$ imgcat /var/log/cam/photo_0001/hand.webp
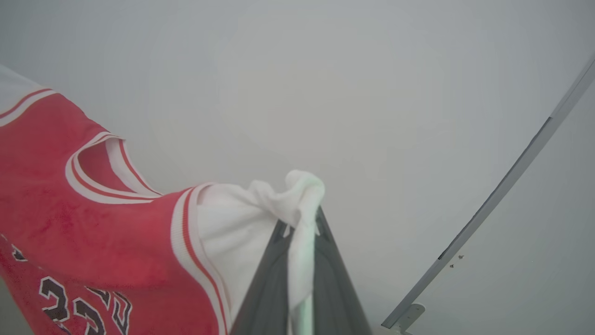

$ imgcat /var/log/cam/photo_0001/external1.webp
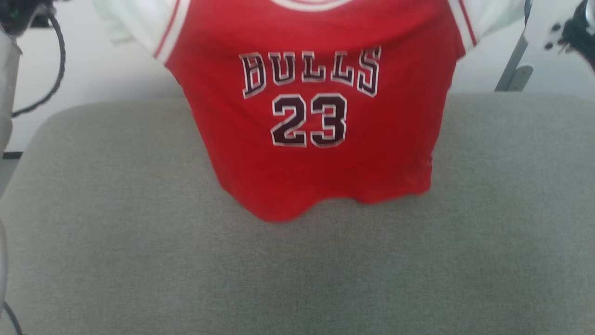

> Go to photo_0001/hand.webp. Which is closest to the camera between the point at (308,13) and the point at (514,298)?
The point at (308,13).
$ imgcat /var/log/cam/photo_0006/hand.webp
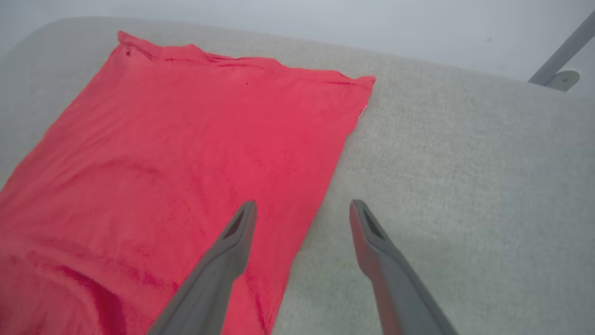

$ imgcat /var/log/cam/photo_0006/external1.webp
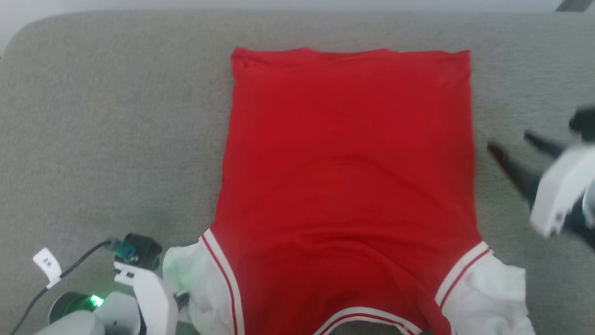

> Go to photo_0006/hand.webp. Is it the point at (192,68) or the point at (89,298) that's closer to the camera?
It looks like the point at (89,298) is nearer.
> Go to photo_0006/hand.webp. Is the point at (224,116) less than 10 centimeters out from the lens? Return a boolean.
false
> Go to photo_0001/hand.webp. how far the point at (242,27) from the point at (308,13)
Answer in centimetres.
They're about 12.9 centimeters apart.
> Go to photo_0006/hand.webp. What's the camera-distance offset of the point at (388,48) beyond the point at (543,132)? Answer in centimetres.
19.6 centimeters more distance.
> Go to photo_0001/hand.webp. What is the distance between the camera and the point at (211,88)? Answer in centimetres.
Roughly 49.3 centimeters.
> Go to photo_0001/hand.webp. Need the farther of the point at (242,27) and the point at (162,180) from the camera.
Looks like the point at (162,180).
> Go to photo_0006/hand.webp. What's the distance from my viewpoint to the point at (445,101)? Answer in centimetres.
The depth is 25.4 centimeters.
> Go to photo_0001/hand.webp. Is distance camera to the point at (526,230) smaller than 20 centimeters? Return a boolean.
false
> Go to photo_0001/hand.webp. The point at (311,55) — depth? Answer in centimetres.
Somewhere near 43.2 centimeters.
